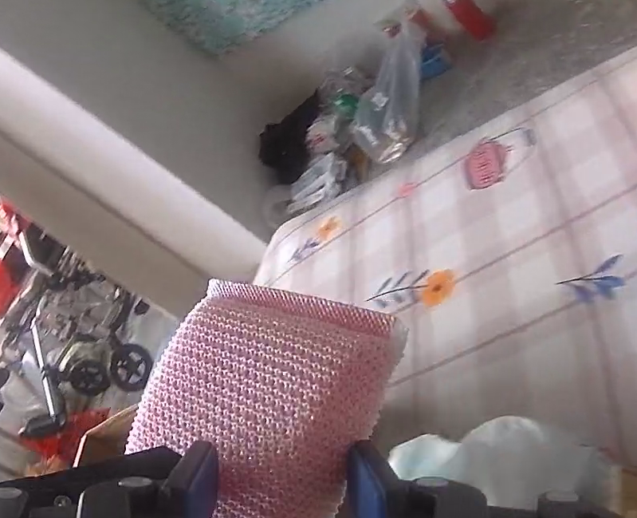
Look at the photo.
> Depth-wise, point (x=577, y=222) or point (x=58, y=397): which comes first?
Point (x=577, y=222)
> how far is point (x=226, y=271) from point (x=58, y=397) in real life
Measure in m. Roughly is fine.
0.7 m
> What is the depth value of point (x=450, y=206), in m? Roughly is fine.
0.5 m
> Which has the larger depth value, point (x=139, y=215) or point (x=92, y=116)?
Point (x=139, y=215)
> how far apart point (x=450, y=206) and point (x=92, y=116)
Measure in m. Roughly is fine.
1.3 m
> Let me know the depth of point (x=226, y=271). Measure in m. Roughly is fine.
1.9 m
